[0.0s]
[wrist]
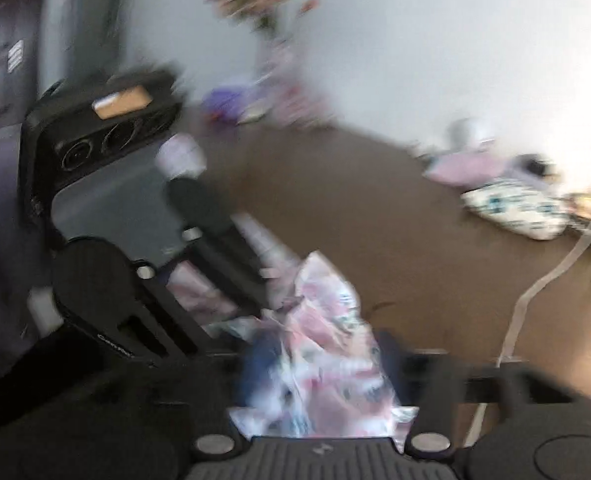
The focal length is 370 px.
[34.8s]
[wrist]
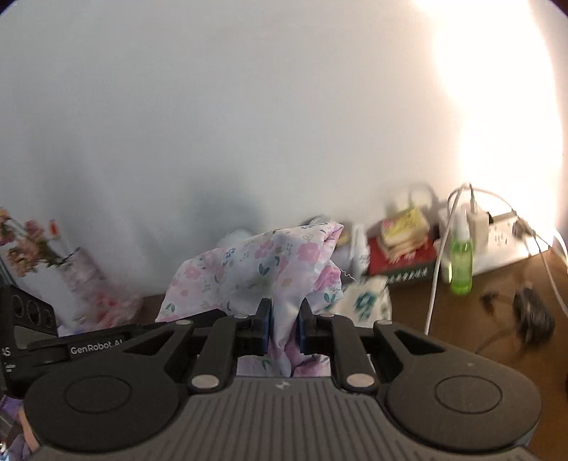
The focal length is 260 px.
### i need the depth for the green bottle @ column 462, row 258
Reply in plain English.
In this image, the depth of the green bottle @ column 462, row 258 is roughly 0.289 m.

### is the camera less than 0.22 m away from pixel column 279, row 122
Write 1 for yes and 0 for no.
0

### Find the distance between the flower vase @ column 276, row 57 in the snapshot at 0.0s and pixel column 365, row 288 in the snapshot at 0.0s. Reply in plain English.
The distance from the flower vase @ column 276, row 57 in the snapshot at 0.0s to pixel column 365, row 288 in the snapshot at 0.0s is 1.009 m.

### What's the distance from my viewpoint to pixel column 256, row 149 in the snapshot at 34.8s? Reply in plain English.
Pixel column 256, row 149 in the snapshot at 34.8s has a depth from the camera of 0.428 m.

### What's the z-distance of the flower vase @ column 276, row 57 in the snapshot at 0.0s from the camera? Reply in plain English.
In camera coordinates, the flower vase @ column 276, row 57 in the snapshot at 0.0s has a depth of 1.114 m.

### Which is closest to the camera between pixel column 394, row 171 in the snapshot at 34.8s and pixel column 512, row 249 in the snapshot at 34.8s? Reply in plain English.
When pixel column 394, row 171 in the snapshot at 34.8s and pixel column 512, row 249 in the snapshot at 34.8s are compared by distance to the camera, the closer is pixel column 512, row 249 in the snapshot at 34.8s.

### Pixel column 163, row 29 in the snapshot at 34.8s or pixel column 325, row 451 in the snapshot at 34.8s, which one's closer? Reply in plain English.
Looking at pixel column 325, row 451 in the snapshot at 34.8s and pixel column 163, row 29 in the snapshot at 34.8s, what sits nearer the lens is pixel column 325, row 451 in the snapshot at 34.8s.

